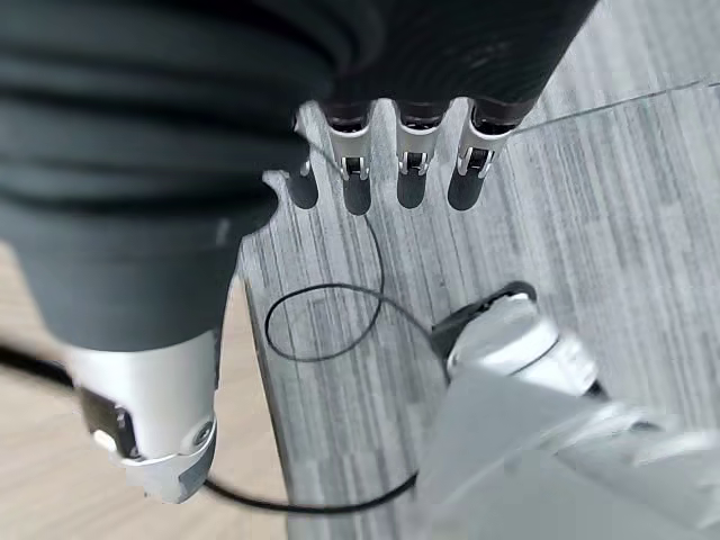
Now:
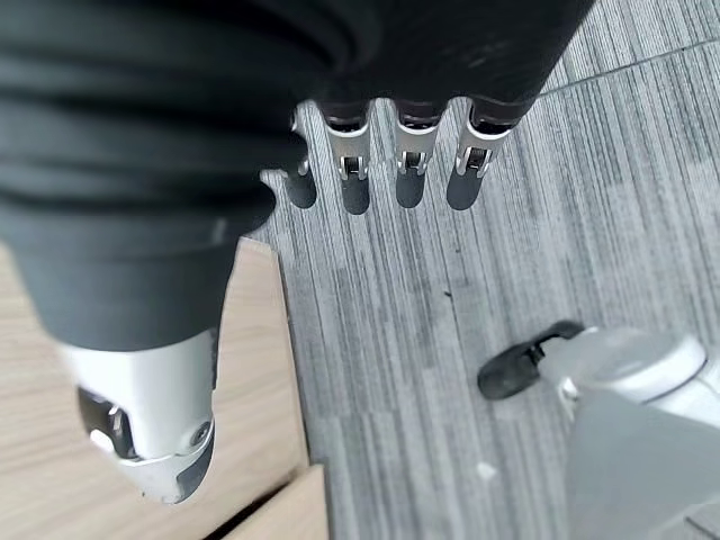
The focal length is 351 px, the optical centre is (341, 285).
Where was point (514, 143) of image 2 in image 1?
[496, 177]
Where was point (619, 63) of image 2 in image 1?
[594, 104]
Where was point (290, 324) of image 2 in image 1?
[262, 358]
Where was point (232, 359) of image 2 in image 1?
hidden
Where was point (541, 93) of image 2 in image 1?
[522, 129]
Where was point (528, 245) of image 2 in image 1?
[511, 279]
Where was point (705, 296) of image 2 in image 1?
[675, 331]
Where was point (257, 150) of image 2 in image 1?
on the gripper
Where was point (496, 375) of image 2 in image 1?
hidden
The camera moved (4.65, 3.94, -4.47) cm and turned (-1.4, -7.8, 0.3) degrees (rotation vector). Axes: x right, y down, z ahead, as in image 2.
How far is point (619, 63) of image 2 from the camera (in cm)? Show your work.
In image 1: (594, 104)
Lens distortion: small
Without the rotation = (594, 104) rotated by (1.4, 7.8, -0.3) degrees = (678, 69)
Disparity in x = 678 − 619 = 59 px
Pixels from centre = 678 − 341 = 337 px
Depth = (focal length × move right − pixels from centre × move ahead) / disparity = (351 × 4.65 − 337 × (-4.47)) / 59 = (1632.15 − (-1506.39)) / 59 = 3138.54 / 59 = 53.2 cm
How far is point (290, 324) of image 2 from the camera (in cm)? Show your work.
In image 1: (262, 358)
Lens distortion: small
Without the rotation = (262, 358) rotated by (1.4, 7.8, -0.3) degrees = (312, 348)
Disparity in y = 348 − 324 = 24 px
Pixels from centre = 348 − 285 = 63 px
Depth = (focal length × move down − pixels from centre × move ahead) / disparity = (351 × 3.94 − 63 × (-4.47)) / 24 = (1382.94 − (-281.61)) / 24 = 1664.55 / 24 = 69.4 cm
